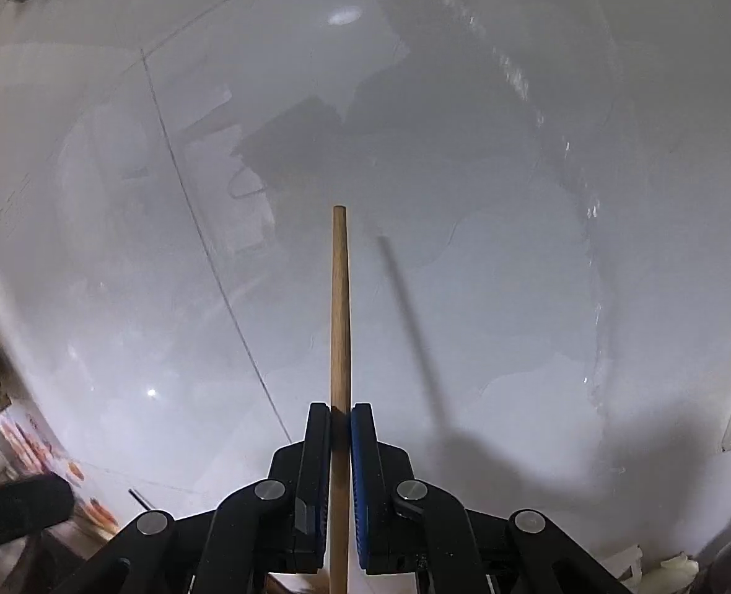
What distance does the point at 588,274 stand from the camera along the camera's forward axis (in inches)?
4.50

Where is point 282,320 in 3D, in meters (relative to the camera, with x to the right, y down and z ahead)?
(-0.034, 0.010, 0.155)

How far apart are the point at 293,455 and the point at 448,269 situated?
0.255ft

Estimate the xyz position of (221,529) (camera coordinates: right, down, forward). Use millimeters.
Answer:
(-25, 41, 56)

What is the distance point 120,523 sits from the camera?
1.213 feet

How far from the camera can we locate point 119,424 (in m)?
0.239

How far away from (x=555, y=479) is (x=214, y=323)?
0.177 m

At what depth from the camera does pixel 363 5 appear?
0.323 feet

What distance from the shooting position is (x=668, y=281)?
105mm

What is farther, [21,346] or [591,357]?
[21,346]

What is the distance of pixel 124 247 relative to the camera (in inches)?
6.50

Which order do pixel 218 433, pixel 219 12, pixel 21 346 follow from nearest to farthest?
pixel 219 12
pixel 218 433
pixel 21 346

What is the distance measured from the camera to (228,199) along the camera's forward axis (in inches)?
5.49

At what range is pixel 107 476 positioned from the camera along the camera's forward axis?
0.301 metres

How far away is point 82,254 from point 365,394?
0.179m

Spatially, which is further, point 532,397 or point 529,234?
point 532,397

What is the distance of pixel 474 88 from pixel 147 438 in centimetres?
28.5
